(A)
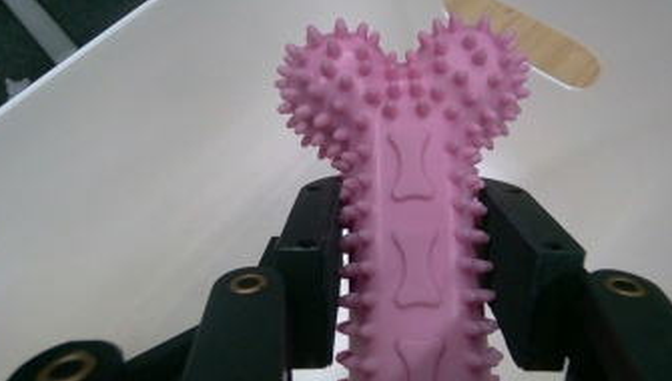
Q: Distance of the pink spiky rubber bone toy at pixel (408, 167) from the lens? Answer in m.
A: 0.086 m.
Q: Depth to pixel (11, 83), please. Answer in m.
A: 1.205 m.
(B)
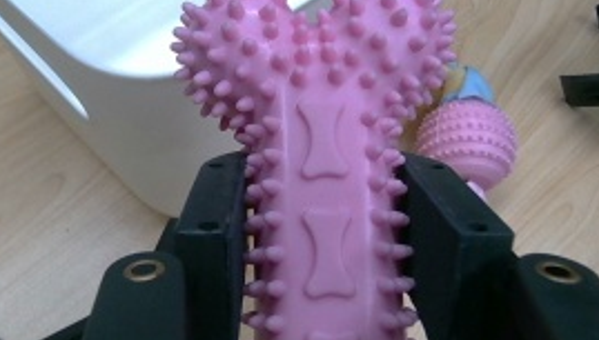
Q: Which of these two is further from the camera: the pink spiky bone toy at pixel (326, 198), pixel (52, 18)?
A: Pixel (52, 18).
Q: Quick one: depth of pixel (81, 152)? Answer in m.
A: 0.292 m.
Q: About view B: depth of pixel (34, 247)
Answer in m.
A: 0.263 m.
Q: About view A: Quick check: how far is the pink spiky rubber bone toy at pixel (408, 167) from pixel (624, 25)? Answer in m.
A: 0.133 m.
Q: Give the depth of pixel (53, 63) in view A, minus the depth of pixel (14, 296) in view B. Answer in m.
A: 0.982 m.
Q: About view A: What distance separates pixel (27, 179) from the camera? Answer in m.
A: 0.155 m.
